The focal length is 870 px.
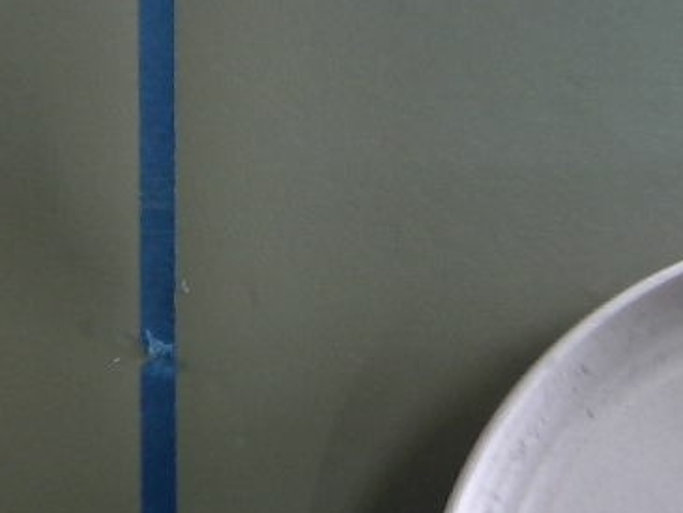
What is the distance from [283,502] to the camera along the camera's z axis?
0.251m

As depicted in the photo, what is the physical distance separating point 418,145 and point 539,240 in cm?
4.5

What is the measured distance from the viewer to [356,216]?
24.7cm

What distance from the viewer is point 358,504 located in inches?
10.01

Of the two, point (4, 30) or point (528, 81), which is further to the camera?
point (528, 81)

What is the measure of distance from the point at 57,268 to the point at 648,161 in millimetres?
172

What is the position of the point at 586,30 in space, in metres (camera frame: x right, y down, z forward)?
(0.071, -0.065, 0.250)

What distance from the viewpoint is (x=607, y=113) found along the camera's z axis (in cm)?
25.4

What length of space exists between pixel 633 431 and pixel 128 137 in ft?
0.542

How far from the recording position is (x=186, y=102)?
23.7 centimetres

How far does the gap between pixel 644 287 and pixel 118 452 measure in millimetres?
148

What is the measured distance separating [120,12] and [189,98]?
3.0 cm

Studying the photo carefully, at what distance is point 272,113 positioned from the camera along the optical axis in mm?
240

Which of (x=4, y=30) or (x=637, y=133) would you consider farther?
(x=637, y=133)

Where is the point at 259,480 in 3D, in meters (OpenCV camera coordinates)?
(-0.023, 0.063, 0.249)

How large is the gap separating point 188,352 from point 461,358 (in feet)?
0.256

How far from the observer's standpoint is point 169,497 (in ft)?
0.809

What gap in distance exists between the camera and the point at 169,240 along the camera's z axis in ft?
0.787

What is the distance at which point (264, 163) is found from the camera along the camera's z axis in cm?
24.2

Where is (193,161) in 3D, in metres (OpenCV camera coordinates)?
(-0.041, -0.026, 0.239)
